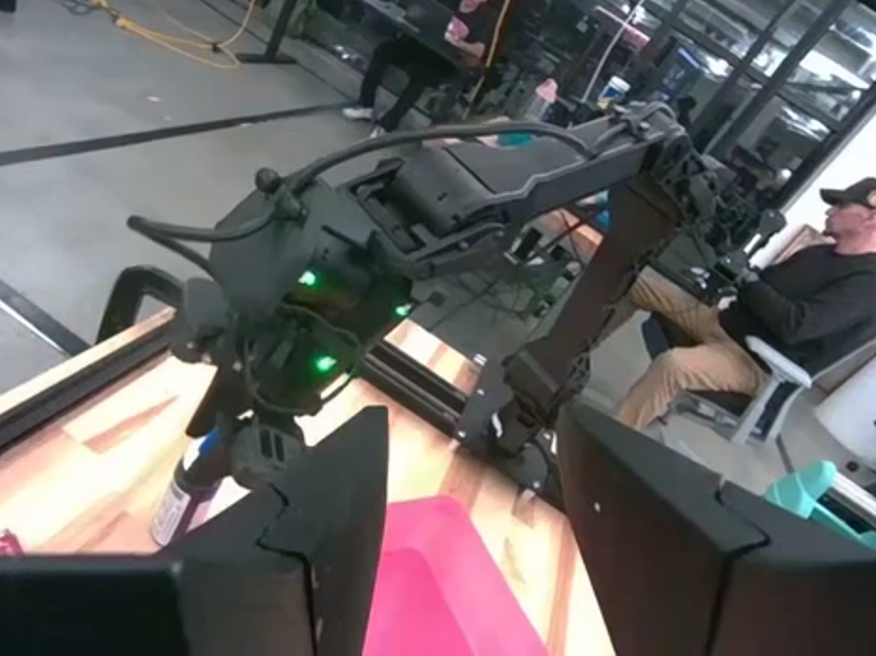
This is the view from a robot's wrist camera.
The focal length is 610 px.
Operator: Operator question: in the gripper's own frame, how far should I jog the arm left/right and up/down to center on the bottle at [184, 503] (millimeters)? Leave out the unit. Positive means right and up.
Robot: (-186, -216)
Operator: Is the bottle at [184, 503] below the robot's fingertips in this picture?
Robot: yes
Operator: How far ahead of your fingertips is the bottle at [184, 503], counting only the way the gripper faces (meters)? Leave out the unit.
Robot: 0.270
